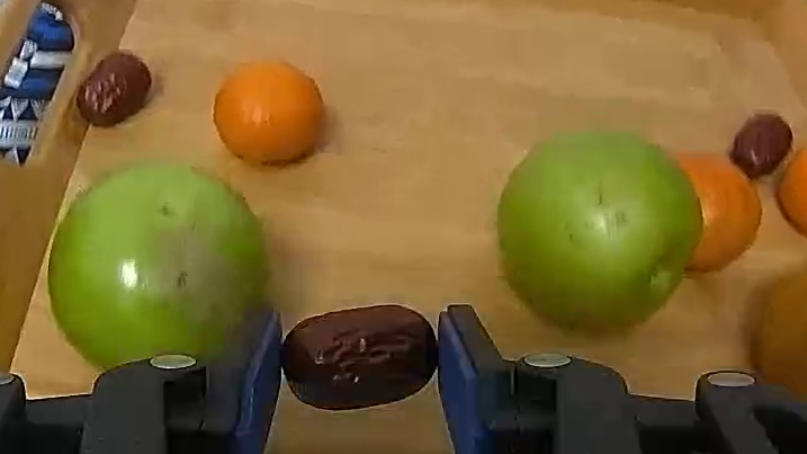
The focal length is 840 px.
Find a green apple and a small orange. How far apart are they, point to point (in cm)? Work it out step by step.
Green apple: at (159, 257), depth ≈ 18.2 cm
Small orange: at (266, 109), depth ≈ 26.3 cm
Offset in the image plane ≈ 3.7 cm
Depth offset = 26.3 - 18.2 = 8.1 cm
Straight-line distance = sqrt(offset in the image plane^2 + depth offset^2) = sqrt(3.7^2 + 8.1^2) = 8.9 cm
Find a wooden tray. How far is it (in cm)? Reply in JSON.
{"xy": [447, 54], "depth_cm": 33.4}
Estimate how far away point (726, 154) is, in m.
0.31
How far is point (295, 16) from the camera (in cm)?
34.0
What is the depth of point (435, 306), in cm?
24.4
